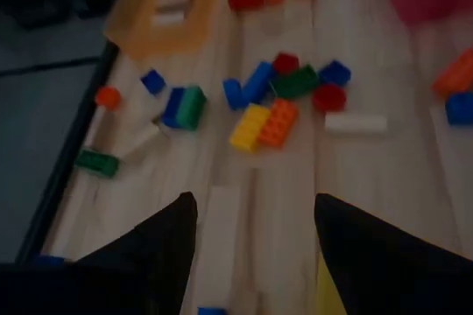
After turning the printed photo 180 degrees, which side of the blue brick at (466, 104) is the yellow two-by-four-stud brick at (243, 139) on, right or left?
right
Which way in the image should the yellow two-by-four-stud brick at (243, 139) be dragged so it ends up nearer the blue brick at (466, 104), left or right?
right
